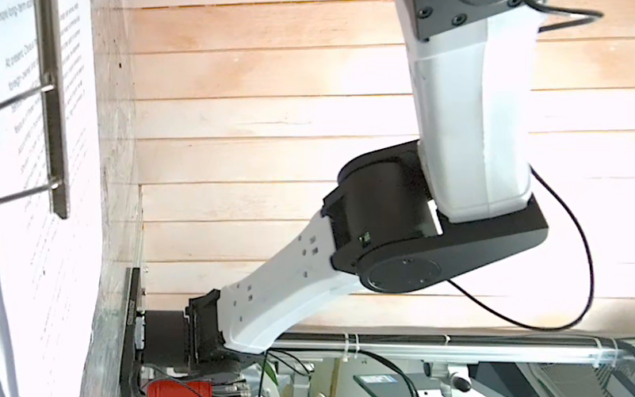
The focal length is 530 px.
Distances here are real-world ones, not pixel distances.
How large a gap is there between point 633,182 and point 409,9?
944 millimetres

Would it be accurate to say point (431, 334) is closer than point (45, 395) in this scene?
No

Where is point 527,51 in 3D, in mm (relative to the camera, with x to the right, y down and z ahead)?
(101, -73, 327)

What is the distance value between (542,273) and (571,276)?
0.155 ft

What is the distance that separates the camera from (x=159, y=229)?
3.052 feet

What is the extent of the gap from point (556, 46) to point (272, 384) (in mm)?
721

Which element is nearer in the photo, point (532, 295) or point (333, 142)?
point (333, 142)

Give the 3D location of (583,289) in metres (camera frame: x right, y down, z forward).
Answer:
(0.434, 0.144, 1.175)

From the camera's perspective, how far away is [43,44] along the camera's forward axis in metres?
0.111

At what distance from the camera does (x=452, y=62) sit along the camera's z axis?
0.315 m

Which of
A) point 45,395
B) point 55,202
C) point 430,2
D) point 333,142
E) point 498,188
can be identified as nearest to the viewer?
point 55,202

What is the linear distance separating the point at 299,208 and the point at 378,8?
0.332 m

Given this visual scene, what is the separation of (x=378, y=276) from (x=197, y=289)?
60.9cm

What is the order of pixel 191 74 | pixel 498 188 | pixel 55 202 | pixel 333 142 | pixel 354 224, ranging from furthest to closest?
1. pixel 333 142
2. pixel 191 74
3. pixel 354 224
4. pixel 498 188
5. pixel 55 202

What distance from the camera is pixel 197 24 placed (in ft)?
2.644

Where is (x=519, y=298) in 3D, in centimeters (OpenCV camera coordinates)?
(33.4, 16.3, 116.3)

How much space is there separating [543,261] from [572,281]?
66mm

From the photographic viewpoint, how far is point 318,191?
979mm

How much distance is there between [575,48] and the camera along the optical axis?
3.235 feet

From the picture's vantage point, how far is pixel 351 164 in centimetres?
47.8

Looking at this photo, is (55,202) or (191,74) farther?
(191,74)

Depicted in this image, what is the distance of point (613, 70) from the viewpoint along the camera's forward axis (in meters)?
1.016

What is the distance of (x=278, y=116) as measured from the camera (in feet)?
2.974
